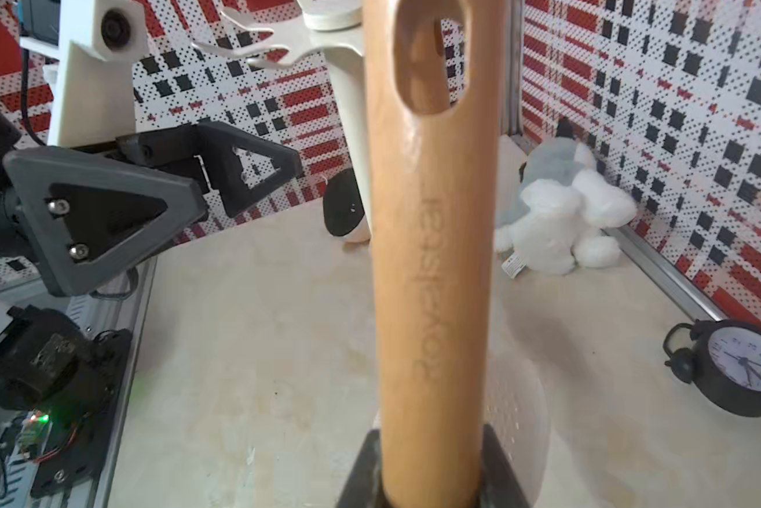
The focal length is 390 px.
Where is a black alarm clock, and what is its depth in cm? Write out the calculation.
Pixel: (736, 362)
Edge pixels: (706, 397), (754, 326)
Apparent size = sqrt((754 - 706)^2 + (397 - 326)^2) = 86 px
True size: about 9.2 cm
Depth = focal length * true size / apparent size = 390 * 9.2 / 86 = 41.7 cm
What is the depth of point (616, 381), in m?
0.45
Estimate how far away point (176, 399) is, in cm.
50.6
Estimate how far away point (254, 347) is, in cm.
54.7
